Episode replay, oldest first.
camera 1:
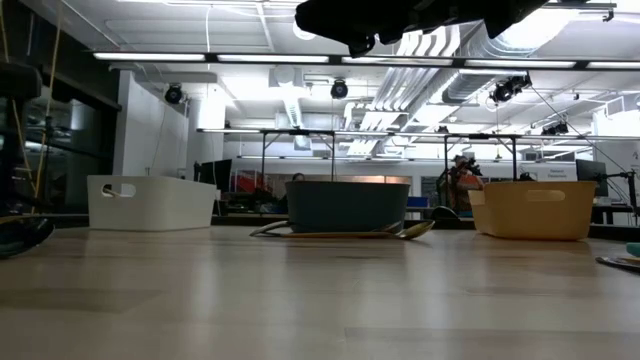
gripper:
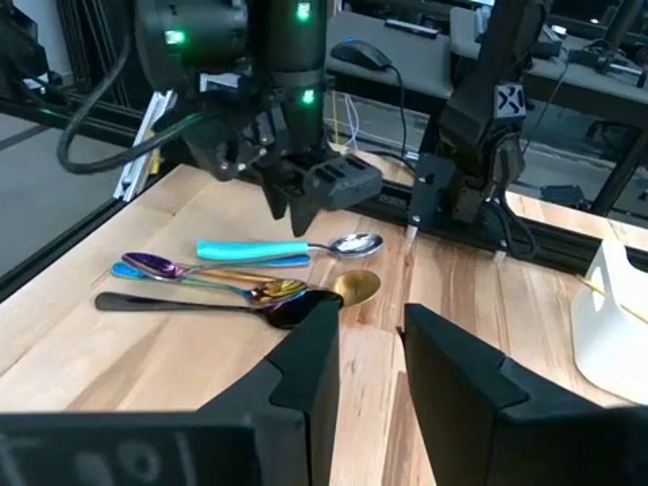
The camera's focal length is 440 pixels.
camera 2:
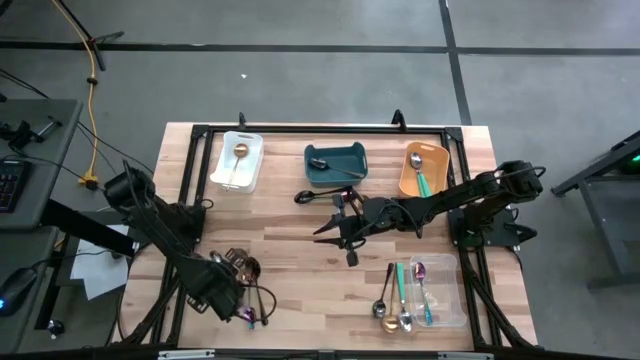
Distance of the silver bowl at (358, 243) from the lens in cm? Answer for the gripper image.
roughly 48.0 cm
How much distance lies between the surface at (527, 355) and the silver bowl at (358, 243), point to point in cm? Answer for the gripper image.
roughly 19.9 cm
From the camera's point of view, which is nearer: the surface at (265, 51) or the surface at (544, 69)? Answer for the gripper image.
the surface at (265, 51)
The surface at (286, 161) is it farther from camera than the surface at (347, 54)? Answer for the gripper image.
no
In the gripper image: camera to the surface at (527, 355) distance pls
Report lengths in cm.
roughly 39.3 cm
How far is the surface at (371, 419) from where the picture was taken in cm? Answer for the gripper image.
roughly 31.8 cm
